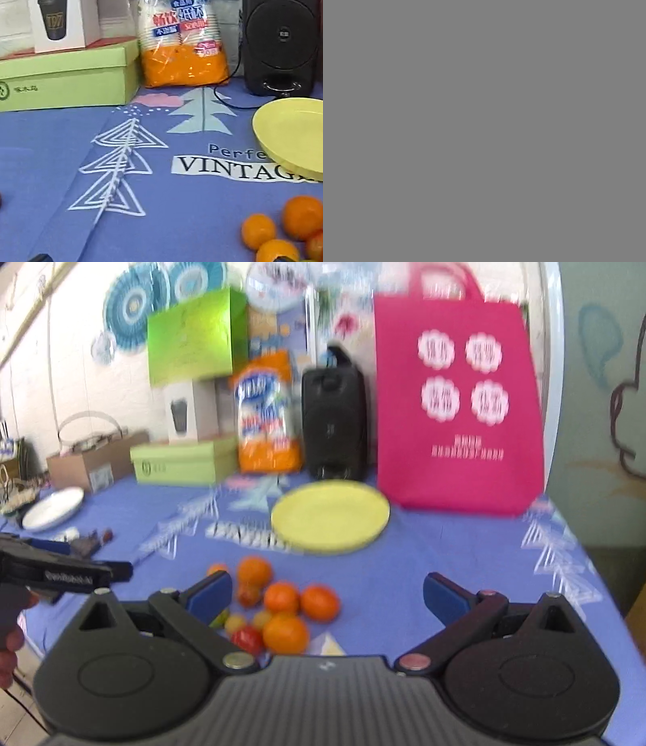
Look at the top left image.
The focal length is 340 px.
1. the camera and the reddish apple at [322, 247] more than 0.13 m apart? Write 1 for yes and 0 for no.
1
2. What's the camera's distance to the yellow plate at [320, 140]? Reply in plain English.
About 0.422 m from the camera.
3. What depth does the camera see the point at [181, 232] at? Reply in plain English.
Around 0.297 m.
